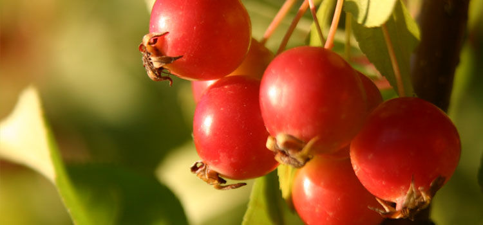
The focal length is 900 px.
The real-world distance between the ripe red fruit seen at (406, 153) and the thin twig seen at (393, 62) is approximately 2.8 centimeters.
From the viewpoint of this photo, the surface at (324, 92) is 14.3 centimeters away.
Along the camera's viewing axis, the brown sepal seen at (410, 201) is 14.8 centimeters out.
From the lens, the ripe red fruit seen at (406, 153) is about 14.8 centimeters away.
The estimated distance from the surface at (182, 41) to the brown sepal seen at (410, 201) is 4.7 centimeters.
